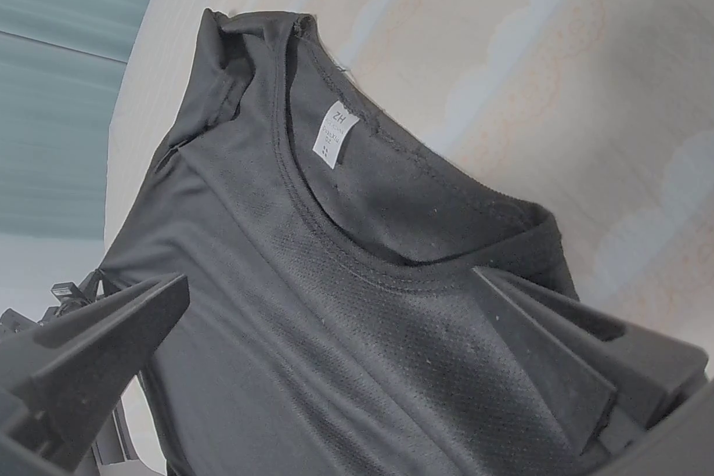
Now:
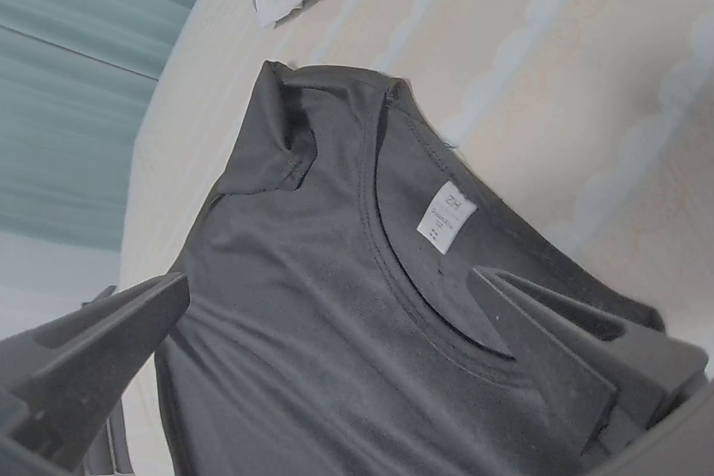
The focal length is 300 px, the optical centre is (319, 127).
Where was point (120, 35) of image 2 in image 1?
[86, 20]
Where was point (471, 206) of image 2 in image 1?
[354, 119]
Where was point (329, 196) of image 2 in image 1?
[250, 126]
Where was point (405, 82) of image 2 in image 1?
[312, 17]
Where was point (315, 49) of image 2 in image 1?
[246, 4]
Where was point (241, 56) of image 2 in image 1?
[191, 23]
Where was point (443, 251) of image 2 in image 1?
[332, 165]
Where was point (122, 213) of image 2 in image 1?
[104, 200]
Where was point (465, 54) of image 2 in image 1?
out of view
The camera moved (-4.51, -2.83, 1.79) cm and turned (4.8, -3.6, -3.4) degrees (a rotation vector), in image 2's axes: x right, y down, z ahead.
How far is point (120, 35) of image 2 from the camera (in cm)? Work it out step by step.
Match in image 1: (86, 20)
Lens distortion: too large to triangulate
Depth ≈ 128.3 cm
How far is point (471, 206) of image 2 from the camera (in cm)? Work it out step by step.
Match in image 1: (354, 119)
Lens distortion: too large to triangulate
Depth ≈ 13.4 cm
